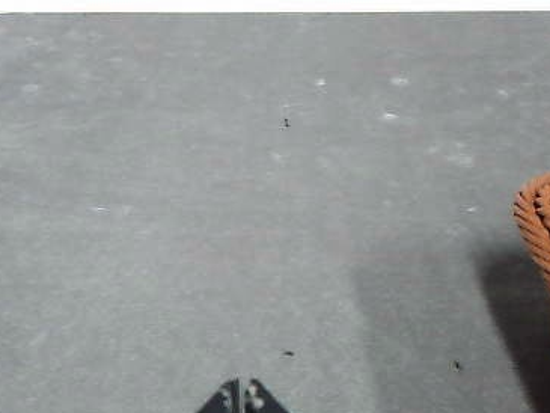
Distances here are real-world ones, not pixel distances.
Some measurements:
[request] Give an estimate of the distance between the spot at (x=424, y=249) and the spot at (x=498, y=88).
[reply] 246 mm
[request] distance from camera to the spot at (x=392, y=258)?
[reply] 364 mm
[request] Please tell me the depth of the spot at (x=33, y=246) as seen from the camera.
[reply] 369 mm
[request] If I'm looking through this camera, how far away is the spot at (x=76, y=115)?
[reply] 518 mm
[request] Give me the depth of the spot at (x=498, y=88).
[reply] 566 mm
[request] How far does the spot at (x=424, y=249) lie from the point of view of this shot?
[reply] 372 mm
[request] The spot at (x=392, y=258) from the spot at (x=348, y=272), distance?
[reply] 27 mm
